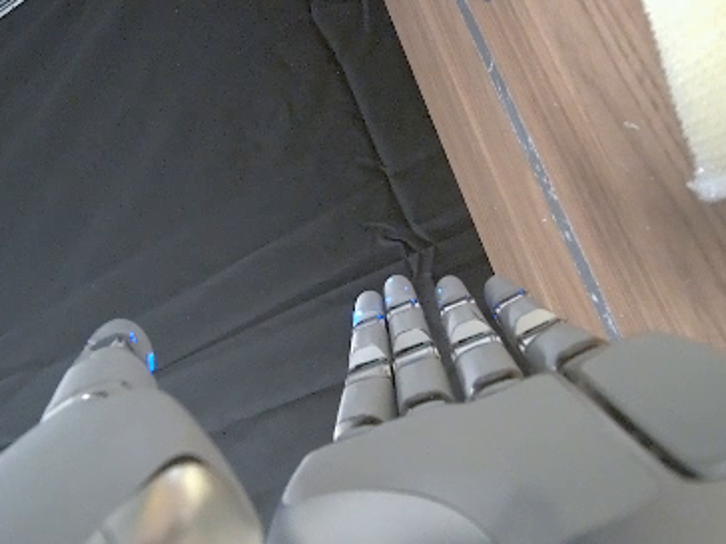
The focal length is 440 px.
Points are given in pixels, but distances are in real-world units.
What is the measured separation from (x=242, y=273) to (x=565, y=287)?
43.3 centimetres

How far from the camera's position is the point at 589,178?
0.220 m

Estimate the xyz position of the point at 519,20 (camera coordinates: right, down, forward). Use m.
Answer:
(0.080, -0.117, 0.236)

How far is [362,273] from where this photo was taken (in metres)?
0.574

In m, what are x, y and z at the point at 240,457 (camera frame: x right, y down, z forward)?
(-0.158, 0.221, 0.556)

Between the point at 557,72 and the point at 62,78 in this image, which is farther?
the point at 62,78

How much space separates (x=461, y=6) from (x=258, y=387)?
1.479 ft

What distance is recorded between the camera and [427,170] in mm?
581

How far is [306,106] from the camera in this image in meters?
0.646

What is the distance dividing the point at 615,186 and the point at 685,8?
0.104 meters

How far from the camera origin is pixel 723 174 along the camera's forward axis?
0.113 meters

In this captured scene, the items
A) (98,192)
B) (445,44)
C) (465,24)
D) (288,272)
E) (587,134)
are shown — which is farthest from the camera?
(98,192)

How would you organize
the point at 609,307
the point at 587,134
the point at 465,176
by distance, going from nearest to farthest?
1. the point at 587,134
2. the point at 609,307
3. the point at 465,176

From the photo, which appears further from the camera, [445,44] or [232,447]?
[232,447]

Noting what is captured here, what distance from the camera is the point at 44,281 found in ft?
2.253

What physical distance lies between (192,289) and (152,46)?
1.287ft

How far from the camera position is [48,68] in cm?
78.9

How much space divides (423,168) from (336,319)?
213 millimetres

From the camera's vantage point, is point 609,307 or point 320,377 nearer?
point 609,307

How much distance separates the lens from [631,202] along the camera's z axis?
0.622 feet

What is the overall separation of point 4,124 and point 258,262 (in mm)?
565

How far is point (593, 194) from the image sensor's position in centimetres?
22.0

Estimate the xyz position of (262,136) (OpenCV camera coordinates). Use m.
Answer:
(-0.146, -0.179, 0.653)
